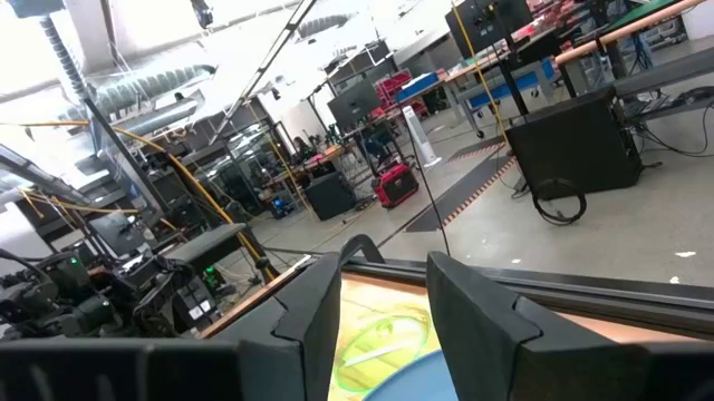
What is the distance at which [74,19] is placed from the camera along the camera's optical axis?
9.661 ft

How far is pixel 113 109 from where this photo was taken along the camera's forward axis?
398.5 cm

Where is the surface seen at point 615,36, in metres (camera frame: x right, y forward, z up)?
(1.413, 1.932, 0.900)

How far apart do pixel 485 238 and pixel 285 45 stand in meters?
3.967

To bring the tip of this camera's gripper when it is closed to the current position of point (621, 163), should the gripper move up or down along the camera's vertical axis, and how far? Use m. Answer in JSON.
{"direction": "up", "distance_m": 0.237}

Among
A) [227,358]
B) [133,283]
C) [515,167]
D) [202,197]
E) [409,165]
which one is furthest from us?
[409,165]

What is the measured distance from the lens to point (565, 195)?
2.226 meters

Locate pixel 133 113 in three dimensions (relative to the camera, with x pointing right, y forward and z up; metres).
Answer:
(-2.700, 4.388, 1.095)

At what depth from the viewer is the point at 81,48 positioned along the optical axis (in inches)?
127.21

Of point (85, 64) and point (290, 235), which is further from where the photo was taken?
point (290, 235)

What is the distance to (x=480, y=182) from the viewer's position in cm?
339.6

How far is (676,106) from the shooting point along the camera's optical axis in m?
2.087

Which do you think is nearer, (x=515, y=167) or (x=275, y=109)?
(x=515, y=167)

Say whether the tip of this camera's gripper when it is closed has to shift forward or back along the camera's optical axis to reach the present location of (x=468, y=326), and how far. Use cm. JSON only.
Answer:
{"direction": "back", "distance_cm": 3.0}

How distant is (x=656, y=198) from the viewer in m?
1.840

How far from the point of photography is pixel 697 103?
6.677 feet

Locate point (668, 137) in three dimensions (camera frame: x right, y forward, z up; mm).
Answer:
(2083, 2365, 429)

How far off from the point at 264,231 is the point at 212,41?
268.9 centimetres

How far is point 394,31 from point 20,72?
4125mm

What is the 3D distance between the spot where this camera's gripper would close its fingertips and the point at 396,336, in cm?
38.1

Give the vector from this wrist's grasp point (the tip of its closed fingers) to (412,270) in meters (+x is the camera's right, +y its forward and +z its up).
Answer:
(0.082, 0.465, -0.089)

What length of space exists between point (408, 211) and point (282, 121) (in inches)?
100.69

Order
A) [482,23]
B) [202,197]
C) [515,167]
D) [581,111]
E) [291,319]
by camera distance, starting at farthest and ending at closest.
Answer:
[515,167]
[482,23]
[581,111]
[202,197]
[291,319]

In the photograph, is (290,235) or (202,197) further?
(290,235)

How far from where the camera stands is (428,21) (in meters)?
4.855

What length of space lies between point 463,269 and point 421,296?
446 mm

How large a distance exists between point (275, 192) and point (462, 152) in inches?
111.86
